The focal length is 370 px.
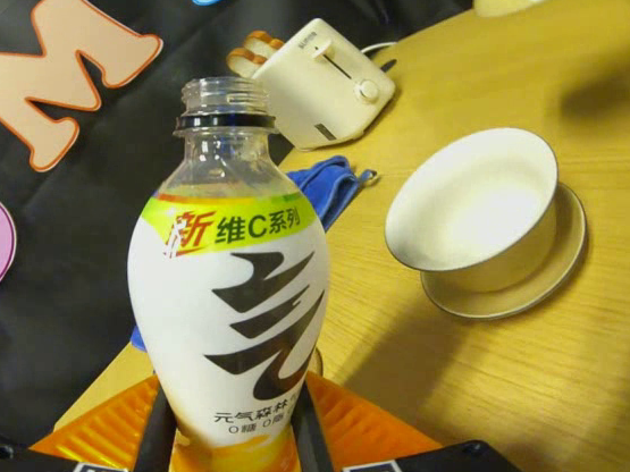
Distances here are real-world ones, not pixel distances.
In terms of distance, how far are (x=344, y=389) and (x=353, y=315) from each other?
12.2 cm

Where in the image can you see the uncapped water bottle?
(227, 308)

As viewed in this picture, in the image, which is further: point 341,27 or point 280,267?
point 341,27

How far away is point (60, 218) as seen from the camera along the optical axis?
1.823 feet

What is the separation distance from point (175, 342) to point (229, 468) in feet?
0.234

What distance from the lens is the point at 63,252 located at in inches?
22.14

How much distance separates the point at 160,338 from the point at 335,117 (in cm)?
40.7

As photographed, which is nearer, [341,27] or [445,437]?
[445,437]

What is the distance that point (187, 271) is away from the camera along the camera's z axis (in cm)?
8.0

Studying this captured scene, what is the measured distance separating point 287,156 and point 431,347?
22.37 inches

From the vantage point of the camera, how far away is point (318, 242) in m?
0.096

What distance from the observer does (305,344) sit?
0.326 ft

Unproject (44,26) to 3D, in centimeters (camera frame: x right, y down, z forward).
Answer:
(-50.9, -48.4, 45.6)

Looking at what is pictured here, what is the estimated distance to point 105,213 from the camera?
59.6cm

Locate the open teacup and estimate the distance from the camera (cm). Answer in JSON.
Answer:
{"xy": [473, 211], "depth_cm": 18.7}

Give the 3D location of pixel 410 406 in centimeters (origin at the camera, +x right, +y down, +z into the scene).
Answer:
(5.3, 9.7, 16.2)

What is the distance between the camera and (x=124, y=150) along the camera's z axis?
0.589 metres

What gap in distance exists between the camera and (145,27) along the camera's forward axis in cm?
55.7

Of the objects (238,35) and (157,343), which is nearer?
(157,343)
